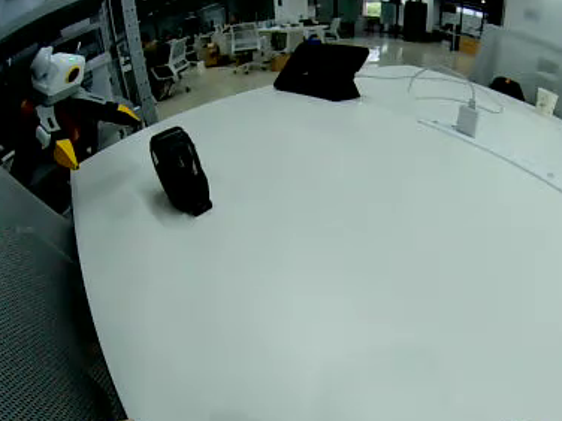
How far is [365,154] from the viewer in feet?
1.329

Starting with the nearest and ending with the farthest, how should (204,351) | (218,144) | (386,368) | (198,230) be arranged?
(386,368)
(204,351)
(198,230)
(218,144)

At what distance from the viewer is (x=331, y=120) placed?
52.1 cm

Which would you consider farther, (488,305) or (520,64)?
(520,64)

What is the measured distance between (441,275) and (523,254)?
0.099m

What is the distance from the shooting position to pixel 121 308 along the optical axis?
0.818 ft

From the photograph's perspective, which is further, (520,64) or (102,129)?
(102,129)

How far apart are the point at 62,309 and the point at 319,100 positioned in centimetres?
57.3

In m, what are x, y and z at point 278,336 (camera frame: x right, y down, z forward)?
(-0.003, 0.087, 0.207)

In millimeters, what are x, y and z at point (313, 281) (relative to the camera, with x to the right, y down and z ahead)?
(25, 56, 244)

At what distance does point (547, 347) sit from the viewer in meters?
0.157

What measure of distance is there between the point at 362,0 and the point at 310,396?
6.566m

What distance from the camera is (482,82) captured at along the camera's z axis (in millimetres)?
975

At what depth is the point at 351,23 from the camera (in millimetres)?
5195

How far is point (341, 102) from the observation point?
60.0cm

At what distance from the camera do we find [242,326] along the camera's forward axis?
0.219 meters

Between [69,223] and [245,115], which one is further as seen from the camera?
[245,115]

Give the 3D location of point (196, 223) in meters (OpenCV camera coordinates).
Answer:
(-0.091, 0.011, 0.333)

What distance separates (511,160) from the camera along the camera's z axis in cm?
38.3

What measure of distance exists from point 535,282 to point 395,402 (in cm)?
17.2

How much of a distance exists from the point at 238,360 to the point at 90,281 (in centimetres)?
19.8

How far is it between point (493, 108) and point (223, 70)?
4598mm

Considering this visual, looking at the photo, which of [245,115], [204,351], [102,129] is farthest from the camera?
[102,129]
